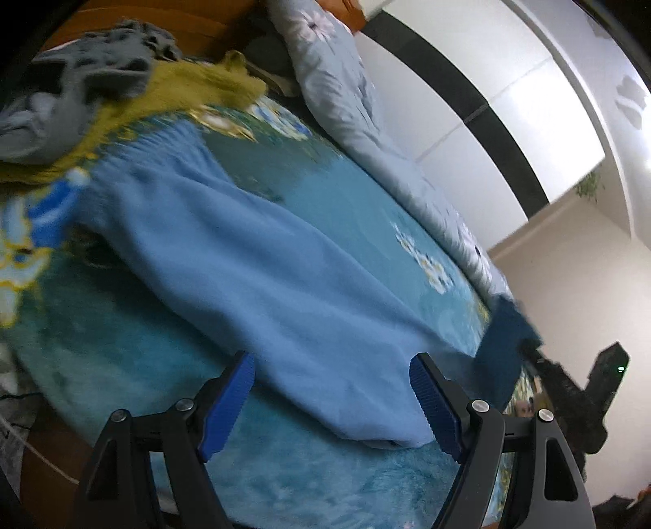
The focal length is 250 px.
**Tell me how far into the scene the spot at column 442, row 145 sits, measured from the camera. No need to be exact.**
150 cm

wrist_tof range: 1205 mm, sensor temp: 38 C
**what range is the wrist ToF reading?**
The wrist ToF reads 1205 mm.

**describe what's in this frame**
Two black grippers with blue pads are at a bed with a teal floral cover, where blue pants are laid out near a yellow and a grey garment.

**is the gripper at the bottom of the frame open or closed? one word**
Open

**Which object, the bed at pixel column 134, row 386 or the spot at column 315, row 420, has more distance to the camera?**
the spot at column 315, row 420

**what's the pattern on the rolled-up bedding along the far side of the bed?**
It has a floral print on a pale grey-blue background.

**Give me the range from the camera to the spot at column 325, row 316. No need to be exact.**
20 cm

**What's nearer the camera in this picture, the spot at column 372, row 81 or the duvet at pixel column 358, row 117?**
the duvet at pixel column 358, row 117

